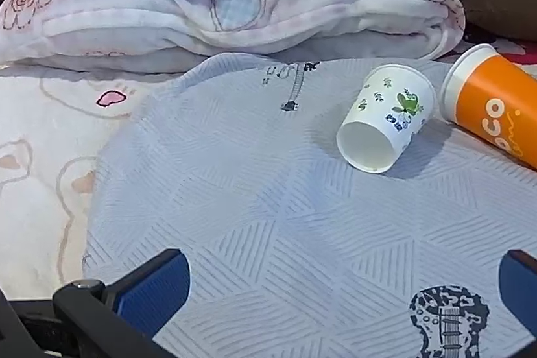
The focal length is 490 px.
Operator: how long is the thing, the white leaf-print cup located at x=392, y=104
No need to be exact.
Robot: 0.10 m
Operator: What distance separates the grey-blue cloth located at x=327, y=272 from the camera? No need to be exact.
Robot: 0.31 m
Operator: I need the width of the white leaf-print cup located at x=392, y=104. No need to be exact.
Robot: 0.06 m
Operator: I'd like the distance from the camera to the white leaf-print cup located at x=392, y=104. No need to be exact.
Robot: 0.39 m
